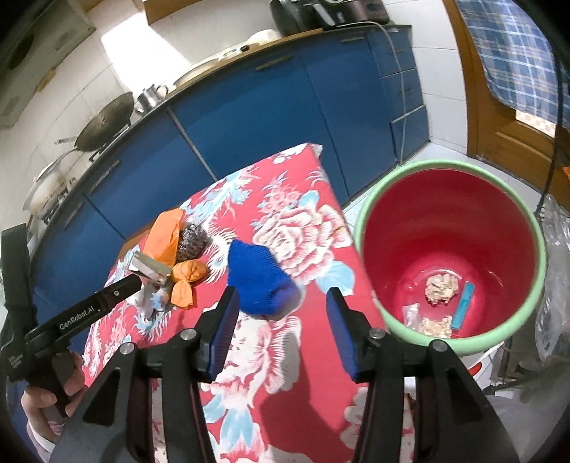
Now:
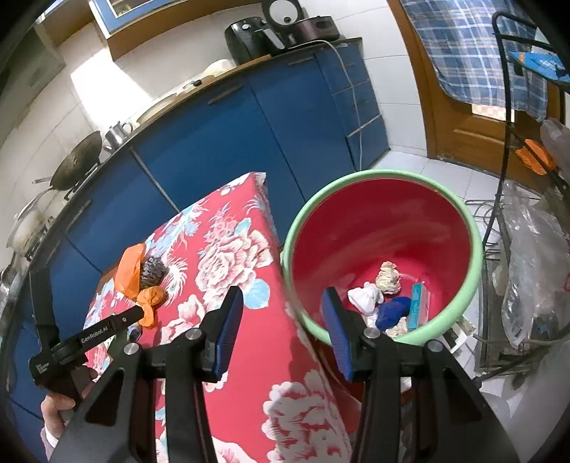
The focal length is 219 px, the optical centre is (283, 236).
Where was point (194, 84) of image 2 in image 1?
[241, 49]
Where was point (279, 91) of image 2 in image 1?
[329, 66]
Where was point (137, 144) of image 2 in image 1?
[175, 104]
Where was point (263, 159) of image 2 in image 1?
[308, 134]
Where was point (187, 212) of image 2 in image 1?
[232, 179]
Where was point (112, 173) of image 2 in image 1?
[143, 135]
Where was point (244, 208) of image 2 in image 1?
[307, 179]
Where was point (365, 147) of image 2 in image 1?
[407, 136]
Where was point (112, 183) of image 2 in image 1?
[145, 144]
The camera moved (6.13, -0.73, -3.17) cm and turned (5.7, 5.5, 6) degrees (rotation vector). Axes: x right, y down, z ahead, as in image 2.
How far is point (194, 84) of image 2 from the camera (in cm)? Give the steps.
In image 1: (241, 49)
Lens distortion: too large to triangulate
Depth by eye ≈ 57.0 cm
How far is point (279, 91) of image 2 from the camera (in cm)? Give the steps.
In image 1: (329, 66)
Lens distortion: too large to triangulate
Depth by eye ≈ 73.4 cm
